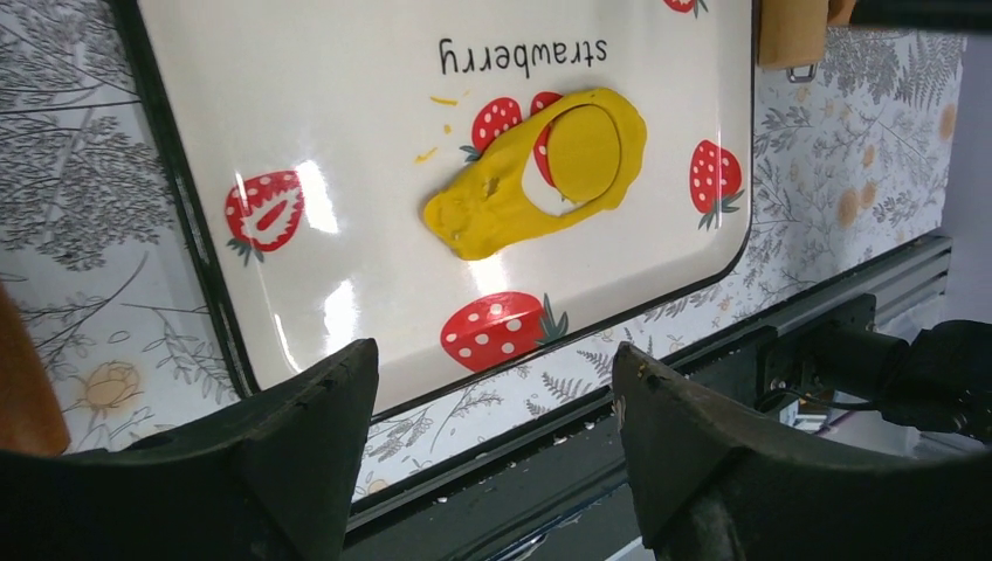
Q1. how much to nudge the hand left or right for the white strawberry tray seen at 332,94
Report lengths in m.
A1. left 0.070m

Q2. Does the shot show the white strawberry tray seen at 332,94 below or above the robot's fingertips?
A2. above

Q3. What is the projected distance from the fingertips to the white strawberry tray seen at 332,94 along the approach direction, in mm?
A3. 123mm

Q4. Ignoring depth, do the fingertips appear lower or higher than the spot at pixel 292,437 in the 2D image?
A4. higher

